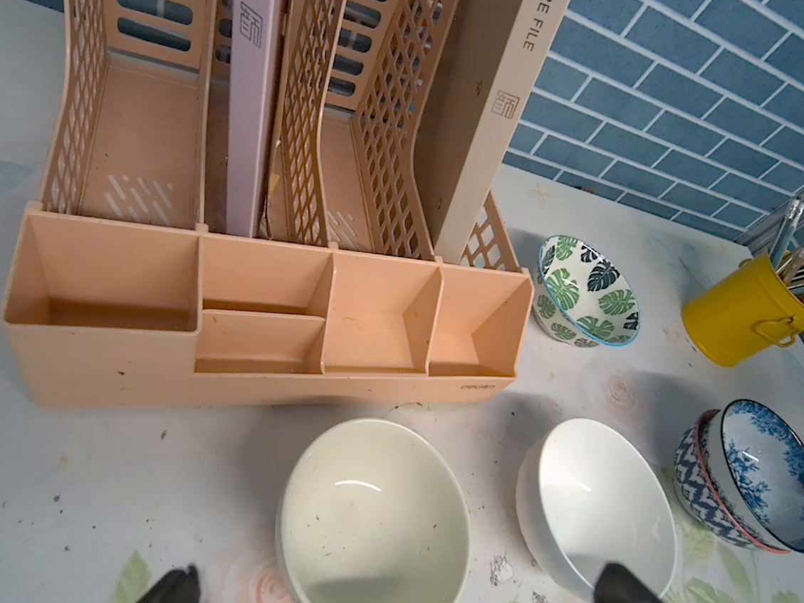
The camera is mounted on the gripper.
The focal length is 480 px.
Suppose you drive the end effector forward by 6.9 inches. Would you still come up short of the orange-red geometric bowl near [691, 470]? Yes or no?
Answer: Yes
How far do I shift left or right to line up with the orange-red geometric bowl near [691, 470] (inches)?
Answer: right by 10.0
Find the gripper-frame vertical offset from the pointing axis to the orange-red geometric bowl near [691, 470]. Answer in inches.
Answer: down by 8.9
